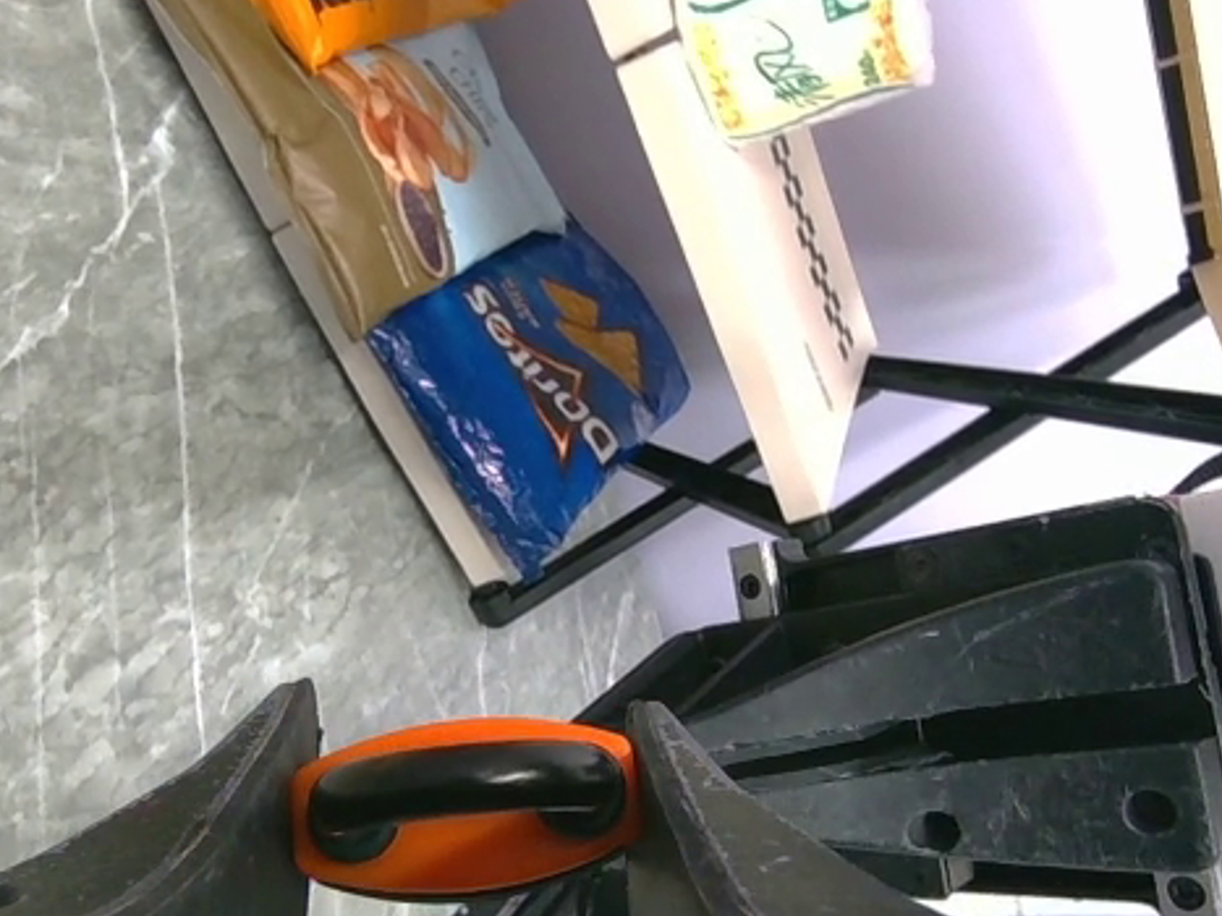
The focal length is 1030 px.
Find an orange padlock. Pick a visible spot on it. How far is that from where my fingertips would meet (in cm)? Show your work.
Where the fingertips would meet: pixel (484, 717), depth ≈ 14.9 cm
Orange padlock: pixel (464, 838), depth ≈ 13.2 cm
Ahead = object depth - fingertip depth = 13.2 - 14.9 = -1.7 cm
Right of the fingertips ≈ -0.2 cm
Down from the fingertips ≈ 1.4 cm
Total distance = √(ahead² + right² + down²) = √((-1.7)² + (-0.2)² + 1.4²) = 2.2 cm
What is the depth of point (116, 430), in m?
0.45
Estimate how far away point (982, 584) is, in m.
0.19
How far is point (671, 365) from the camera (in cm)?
74.5
